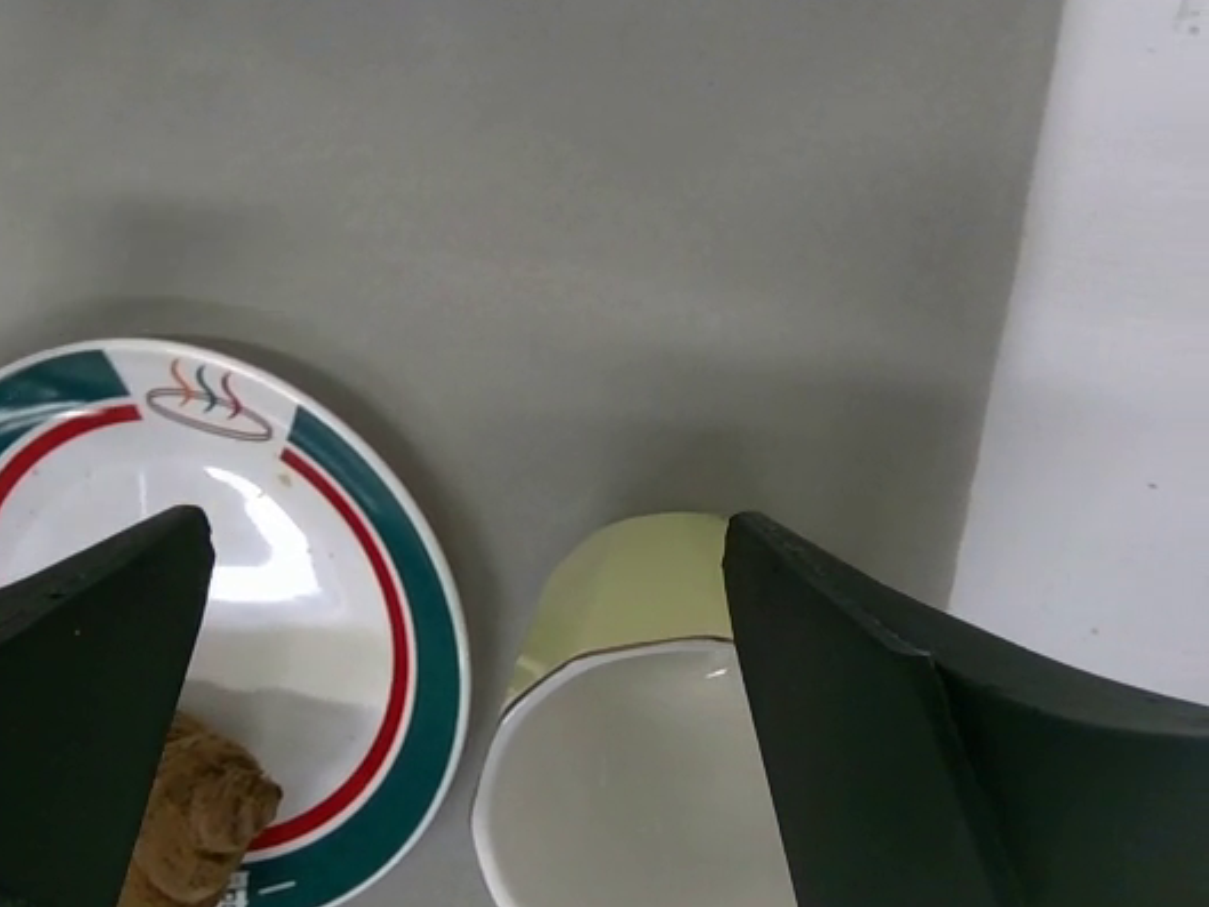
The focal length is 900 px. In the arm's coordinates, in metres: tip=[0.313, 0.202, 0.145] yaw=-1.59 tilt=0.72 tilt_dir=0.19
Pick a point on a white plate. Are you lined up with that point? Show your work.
White plate: at (414, 627)
Going straight down, the gripper lands at: (554, 412)
Offset right in the image ~ -0.041 m
Offset up in the image ~ -0.067 m
Image right, in the arm's axes = (cos(yaw), sin(yaw)) = (cos(-1.59), sin(-1.59)) = (-0.019, -1.000)
Image up, in the arm's axes = (-sin(yaw), cos(yaw)) = (1.000, -0.019)
Move = offset right * image right + offset up * image up = -0.041 * (-0.019, -1.000) + (-0.067) * (1.000, -0.019) = (-0.066, 0.042) m
New position = tip + move = (0.313, 0.202) + (-0.066, 0.042) = (0.247, 0.244) m
Length of the move = sqrt((-0.066)**2 + 0.042**2) = 0.078 m
Lined up (within 0.02 m)? 0.078 >= 0.02, so no
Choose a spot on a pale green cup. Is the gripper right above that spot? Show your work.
Pale green cup: at (661, 791)
Going straight down, the gripper lands at: (554, 412)
Offset right in the image ~ 0.035 m
Offset up in the image ~ -0.081 m
Image right, in the arm's axes = (cos(yaw), sin(yaw)) = (cos(-1.59), sin(-1.59)) = (-0.019, -1.000)
Image up, in the arm's axes = (-sin(yaw), cos(yaw)) = (1.000, -0.019)
Move = offset right * image right + offset up * image up = 0.035 * (-0.019, -1.000) + (-0.081) * (1.000, -0.019) = (-0.082, -0.033) m
New position = tip + move = (0.313, 0.202) + (-0.082, -0.033) = (0.231, 0.169) m
Length of the move = sqrt((-0.082)**2 + (-0.033)**2) = 0.088 m
Lined up (within 0.02 m)? 0.088 >= 0.02, so no
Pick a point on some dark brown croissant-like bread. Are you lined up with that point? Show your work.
Dark brown croissant-like bread: at (193, 846)
Going straight down, the gripper lands at: (554, 412)
Offset right in the image ~ -0.092 m
Offset up in the image ~ -0.116 m
Image right, in the arm's axes = (cos(yaw), sin(yaw)) = (cos(-1.59), sin(-1.59)) = (-0.019, -1.000)
Image up, in the arm's axes = (-sin(yaw), cos(yaw)) = (1.000, -0.019)
Move = offset right * image right + offset up * image up = -0.092 * (-0.019, -1.000) + (-0.116) * (1.000, -0.019) = (-0.114, 0.094) m
New position = tip + move = (0.313, 0.202) + (-0.114, 0.094) = (0.199, 0.296) m
Length of the move = sqrt((-0.114)**2 + 0.094**2) = 0.148 m
Lined up (within 0.02 m)? 0.148 >= 0.02, so no
